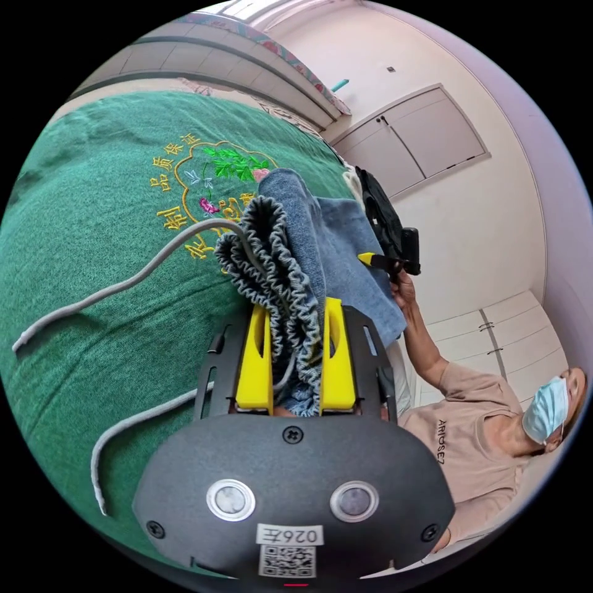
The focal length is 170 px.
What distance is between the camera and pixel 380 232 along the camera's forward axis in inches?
23.04

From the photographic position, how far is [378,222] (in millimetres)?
572

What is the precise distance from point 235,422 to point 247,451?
0.010 m

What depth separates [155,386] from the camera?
8.1cm

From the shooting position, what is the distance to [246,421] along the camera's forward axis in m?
0.048

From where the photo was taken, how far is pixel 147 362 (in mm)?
82

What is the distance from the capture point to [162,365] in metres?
0.088

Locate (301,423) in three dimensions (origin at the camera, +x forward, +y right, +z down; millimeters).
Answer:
(48, 1, 39)

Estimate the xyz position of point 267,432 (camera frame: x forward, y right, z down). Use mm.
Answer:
(45, -10, 41)

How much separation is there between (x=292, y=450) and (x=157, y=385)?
0.098 m

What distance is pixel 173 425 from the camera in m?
0.081

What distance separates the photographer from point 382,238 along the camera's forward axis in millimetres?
591

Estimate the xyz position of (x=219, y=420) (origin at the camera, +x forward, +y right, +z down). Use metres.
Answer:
(0.048, -0.026, 0.040)

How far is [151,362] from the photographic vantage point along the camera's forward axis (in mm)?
83
